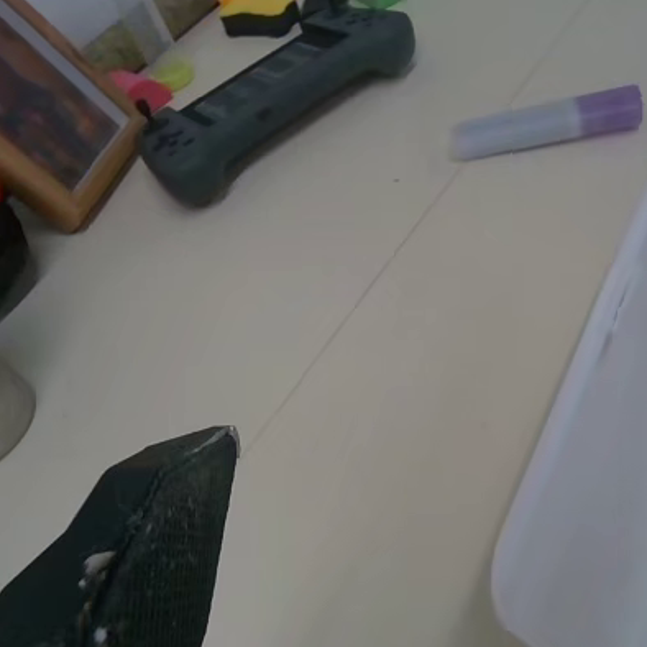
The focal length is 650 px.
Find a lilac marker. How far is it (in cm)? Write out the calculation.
Pixel: (547, 125)
Edge pixels: (450, 143), (642, 105)
Size in the image = √((642 - 450)² + (143 - 105)²) = 196 px
Actual size ≈ 11.1 cm
Distance = focal length · actual size / size in the image = 650 · 11.1 / 196 = 36.8 cm
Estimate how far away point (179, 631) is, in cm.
7.5
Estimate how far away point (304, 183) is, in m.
0.428
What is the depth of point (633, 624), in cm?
20.9
